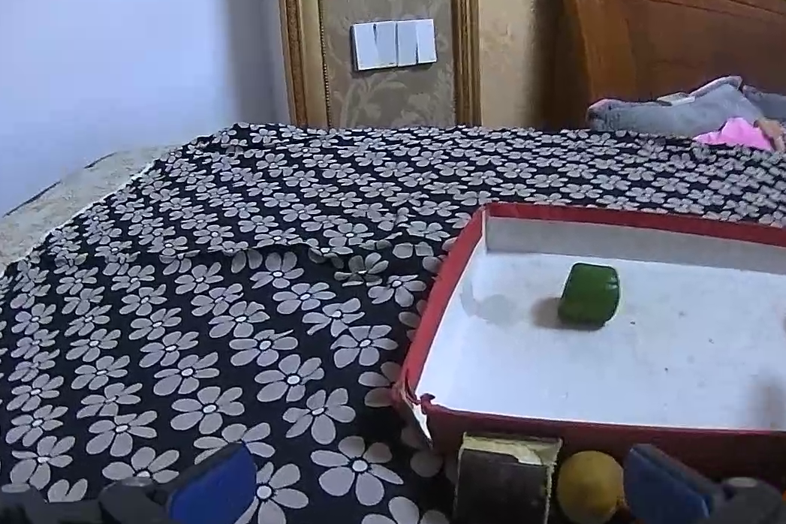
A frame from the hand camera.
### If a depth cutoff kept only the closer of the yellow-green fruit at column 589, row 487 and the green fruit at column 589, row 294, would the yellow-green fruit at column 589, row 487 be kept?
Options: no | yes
yes

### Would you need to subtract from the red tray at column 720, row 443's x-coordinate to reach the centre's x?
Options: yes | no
yes

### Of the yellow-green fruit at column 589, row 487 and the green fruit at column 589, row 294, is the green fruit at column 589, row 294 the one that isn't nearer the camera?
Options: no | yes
yes

